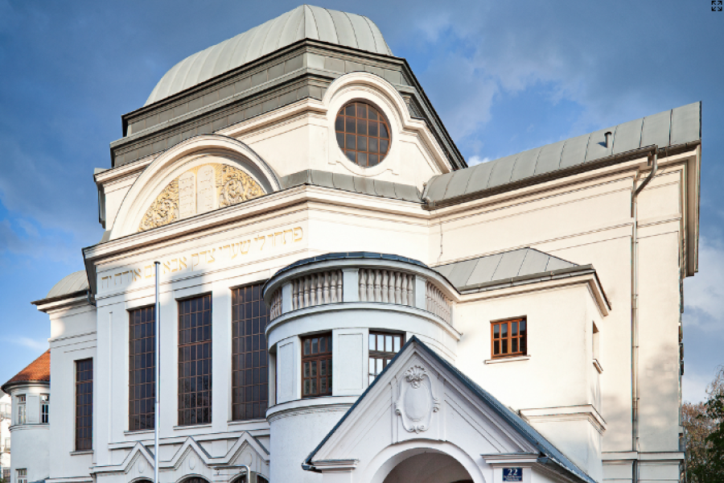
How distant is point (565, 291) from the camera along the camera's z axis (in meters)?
18.6

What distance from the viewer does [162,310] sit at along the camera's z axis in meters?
25.1

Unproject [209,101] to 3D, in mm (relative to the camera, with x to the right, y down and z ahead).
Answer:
(-5291, -4872, 27484)

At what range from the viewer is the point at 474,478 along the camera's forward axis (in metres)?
11.1

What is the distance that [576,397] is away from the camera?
58.6ft

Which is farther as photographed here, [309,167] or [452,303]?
[309,167]

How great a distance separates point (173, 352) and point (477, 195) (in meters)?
10.5

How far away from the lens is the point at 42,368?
40688 mm

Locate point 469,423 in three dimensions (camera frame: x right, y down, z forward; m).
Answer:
(1.52, 2.57, 11.18)

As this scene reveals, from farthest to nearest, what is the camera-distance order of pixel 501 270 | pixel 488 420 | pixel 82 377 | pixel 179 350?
pixel 82 377
pixel 179 350
pixel 501 270
pixel 488 420

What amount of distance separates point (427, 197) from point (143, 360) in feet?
34.7

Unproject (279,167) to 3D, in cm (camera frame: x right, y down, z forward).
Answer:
(-255, -230, 2445)

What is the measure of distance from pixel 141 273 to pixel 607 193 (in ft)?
48.7

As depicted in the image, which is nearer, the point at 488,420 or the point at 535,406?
the point at 488,420

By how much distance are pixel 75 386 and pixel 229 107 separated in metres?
12.3

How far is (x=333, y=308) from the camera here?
17188mm

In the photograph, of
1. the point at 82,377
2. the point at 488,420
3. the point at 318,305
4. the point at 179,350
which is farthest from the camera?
the point at 82,377

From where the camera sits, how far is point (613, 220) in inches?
834

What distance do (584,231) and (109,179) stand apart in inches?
665

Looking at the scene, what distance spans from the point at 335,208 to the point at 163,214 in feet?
21.9

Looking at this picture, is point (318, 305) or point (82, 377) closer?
point (318, 305)

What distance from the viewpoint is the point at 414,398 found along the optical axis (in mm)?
11625

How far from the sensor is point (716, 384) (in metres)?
41.1
